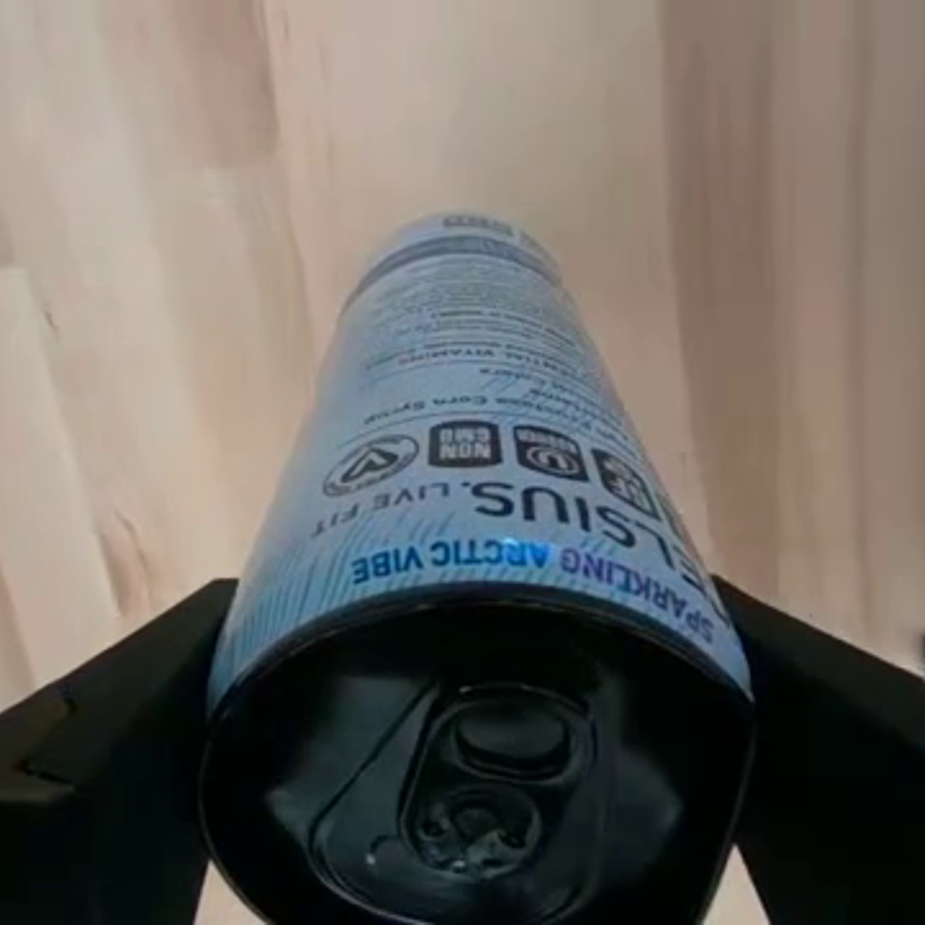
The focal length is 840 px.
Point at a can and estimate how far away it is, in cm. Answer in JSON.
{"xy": [481, 733], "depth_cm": 7.6}
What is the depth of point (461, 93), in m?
0.235
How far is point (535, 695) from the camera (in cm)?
7.4
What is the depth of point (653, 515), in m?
0.088
